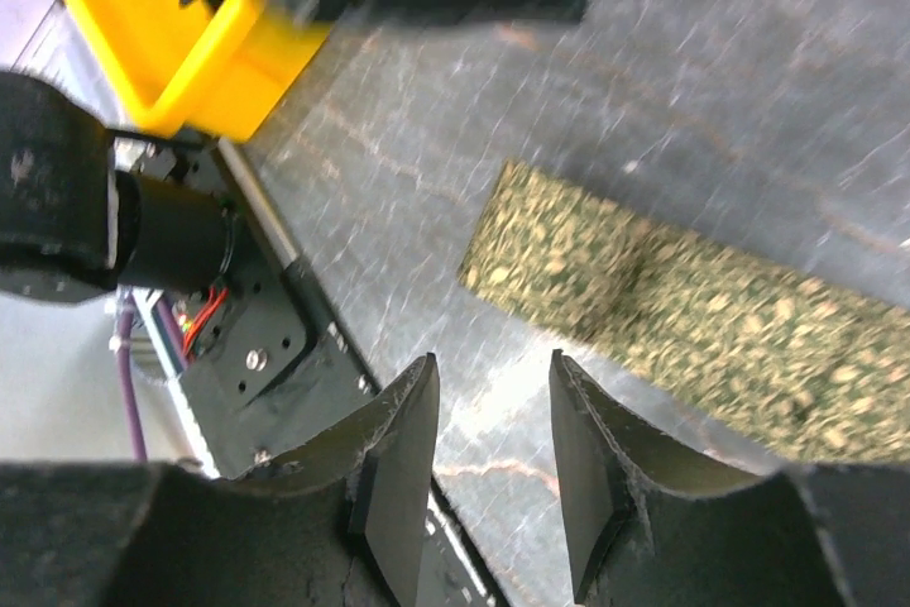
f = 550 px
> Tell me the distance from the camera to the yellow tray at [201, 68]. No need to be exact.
27 cm
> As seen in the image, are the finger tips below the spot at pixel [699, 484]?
no
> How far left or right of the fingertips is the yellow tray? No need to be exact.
left by 15 cm
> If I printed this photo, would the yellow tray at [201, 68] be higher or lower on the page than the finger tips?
higher
